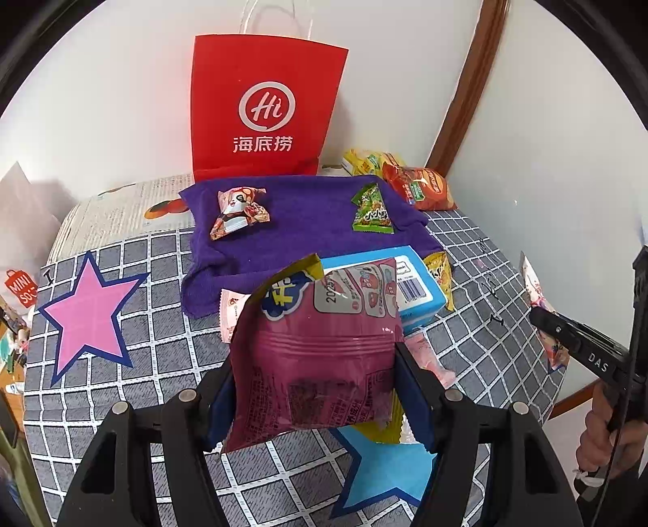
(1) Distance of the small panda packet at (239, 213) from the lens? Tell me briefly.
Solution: Somewhere near 288 mm.
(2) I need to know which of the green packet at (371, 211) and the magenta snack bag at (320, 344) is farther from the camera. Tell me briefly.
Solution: Looks like the green packet.
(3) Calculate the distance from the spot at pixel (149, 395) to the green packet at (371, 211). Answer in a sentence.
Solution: I'd say 381 mm.
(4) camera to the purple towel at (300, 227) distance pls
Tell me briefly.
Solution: 363 mm or so.
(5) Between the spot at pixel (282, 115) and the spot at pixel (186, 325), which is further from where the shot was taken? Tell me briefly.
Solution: the spot at pixel (282, 115)
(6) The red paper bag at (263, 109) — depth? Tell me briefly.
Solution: Roughly 296 mm from the viewpoint.
